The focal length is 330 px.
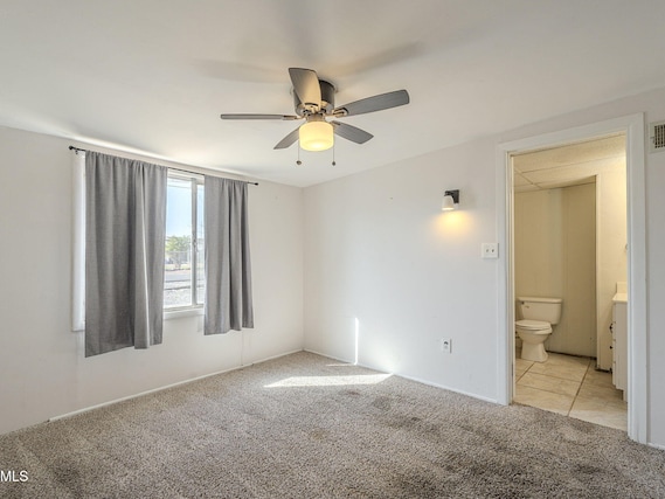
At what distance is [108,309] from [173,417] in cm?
107

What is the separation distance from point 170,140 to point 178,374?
2.30m

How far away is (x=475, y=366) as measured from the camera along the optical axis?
2991 mm

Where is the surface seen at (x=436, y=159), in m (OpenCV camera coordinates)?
(1.01, -0.88, 3.25)

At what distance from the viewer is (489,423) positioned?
2505mm

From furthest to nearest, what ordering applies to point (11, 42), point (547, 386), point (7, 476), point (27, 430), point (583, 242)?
point (583, 242) > point (547, 386) > point (27, 430) > point (7, 476) > point (11, 42)

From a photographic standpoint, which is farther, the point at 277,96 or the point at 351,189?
the point at 351,189

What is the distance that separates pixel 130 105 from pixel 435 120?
7.14 feet

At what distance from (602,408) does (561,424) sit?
59 centimetres

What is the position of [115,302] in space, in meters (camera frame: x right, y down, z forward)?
(-1.91, 0.46, 2.79)

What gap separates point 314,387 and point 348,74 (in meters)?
2.72

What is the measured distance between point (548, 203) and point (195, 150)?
4.48 m

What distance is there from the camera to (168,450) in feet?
7.00

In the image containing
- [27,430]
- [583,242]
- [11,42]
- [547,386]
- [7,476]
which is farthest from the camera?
[583,242]

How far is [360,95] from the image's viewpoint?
6.90 feet

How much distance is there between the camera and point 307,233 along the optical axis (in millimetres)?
4543

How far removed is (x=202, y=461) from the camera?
2030 millimetres

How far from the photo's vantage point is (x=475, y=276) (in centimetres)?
300

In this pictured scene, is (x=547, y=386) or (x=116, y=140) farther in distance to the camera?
(x=547, y=386)

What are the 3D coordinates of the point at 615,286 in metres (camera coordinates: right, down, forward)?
(3.11, 0.41, 3.77)

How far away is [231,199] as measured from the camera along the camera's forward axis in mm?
3680

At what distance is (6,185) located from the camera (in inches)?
92.3

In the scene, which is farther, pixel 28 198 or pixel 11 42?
pixel 28 198
